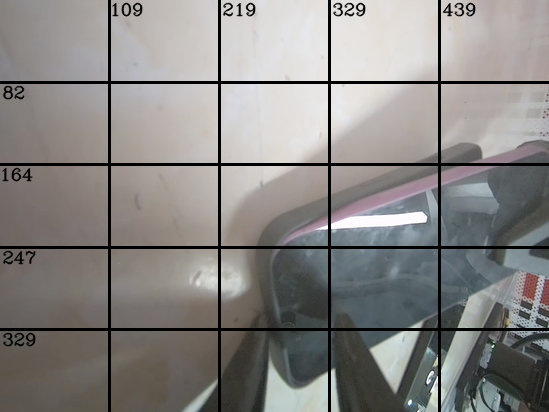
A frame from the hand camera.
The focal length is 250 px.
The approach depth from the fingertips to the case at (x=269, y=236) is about 1 centimeter.
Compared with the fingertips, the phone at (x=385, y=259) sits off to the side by 4 centimeters to the right.
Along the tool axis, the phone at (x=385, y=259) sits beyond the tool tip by 2 centimeters.
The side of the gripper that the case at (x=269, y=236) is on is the left.
